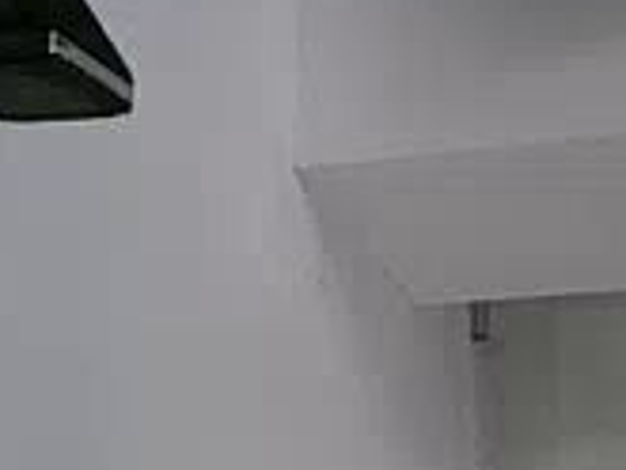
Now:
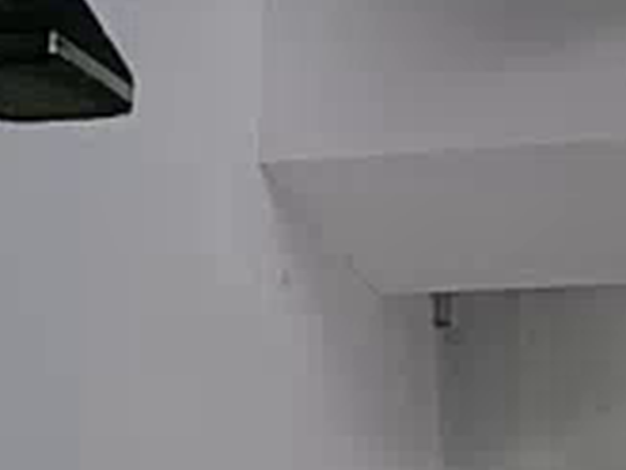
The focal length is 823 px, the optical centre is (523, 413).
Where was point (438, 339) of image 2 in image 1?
[475, 354]
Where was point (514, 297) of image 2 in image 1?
[550, 309]
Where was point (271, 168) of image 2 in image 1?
[304, 172]
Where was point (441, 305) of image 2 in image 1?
[479, 318]
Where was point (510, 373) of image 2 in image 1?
[547, 385]
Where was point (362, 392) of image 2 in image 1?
[398, 402]
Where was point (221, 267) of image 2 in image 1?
[254, 271]
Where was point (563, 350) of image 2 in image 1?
[601, 361]
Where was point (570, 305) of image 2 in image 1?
[607, 315]
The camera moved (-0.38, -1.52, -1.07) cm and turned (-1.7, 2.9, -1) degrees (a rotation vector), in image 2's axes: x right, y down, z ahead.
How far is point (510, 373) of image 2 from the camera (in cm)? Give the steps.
In image 1: (547, 385)
Lens distortion: small
Corrected for the turn = (547, 385) rotated by (1.7, -2.9, 1) degrees = (506, 361)
Parallax in y = 361 - 373 = -12 px
Pixels from centre = 361 - 413 = -52 px
Depth = (focal length · move down - pixels from centre · move ahead) / parallax = (823 · (-1.52) - (-52) · (-1.07)) / (-12) = (-1250.96 - 55.64) / (-12) = -1306.6 / (-12) = 108.9 cm
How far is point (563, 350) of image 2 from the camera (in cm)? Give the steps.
In image 1: (601, 361)
Lens distortion: small
Corrected for the turn = (601, 361) rotated by (1.7, -2.9, 1) degrees = (560, 338)
Parallax in y = 338 - 350 = -12 px
Pixels from centre = 338 - 413 = -75 px
Depth = (focal length · move down - pixels from centre · move ahead) / parallax = (823 · (-1.52) - (-75) · (-1.07)) / (-12) = (-1250.96 - 80.25) / (-12) = -1331.21 / (-12) = 110.9 cm
